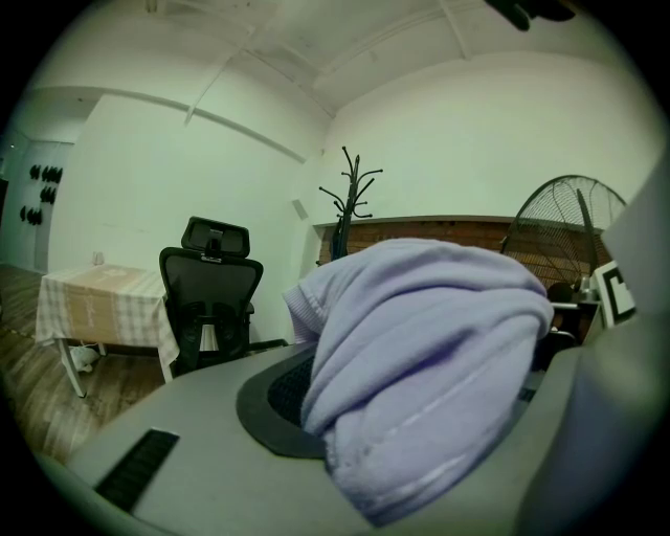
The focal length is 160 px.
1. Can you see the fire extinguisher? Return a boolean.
False
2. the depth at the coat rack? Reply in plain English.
Maybe 2.8ft.
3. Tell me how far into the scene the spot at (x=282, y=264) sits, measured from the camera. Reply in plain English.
Depth: 5.2ft.
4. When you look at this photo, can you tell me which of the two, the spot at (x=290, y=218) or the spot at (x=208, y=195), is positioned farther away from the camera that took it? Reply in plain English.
The farther one is the spot at (x=290, y=218).
